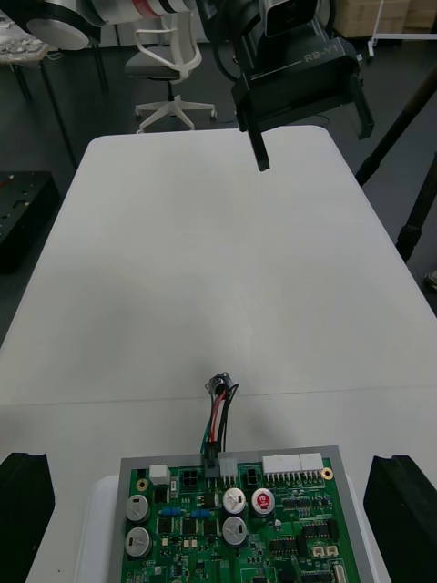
- distance the surface at (20, 72) to the board at (246, 533): 425.1 cm.
- farther item, the plug at (213, 455) vs the board at (246, 533): The plug.
- the surface at (20, 72) depth estimate: 334.9 cm.
- closer to camera (the surface at (93, 189) vs the surface at (126, 35)): The surface at (93, 189).
- depth of the surface at (135, 464): 31.0 cm.
- spatial distance the surface at (368, 396) to the plug at (213, 455): 29.5 cm.
- the surface at (99, 87) distance from viewpoint: 350.3 cm.
- depth to the surface at (86, 60): 414.0 cm.
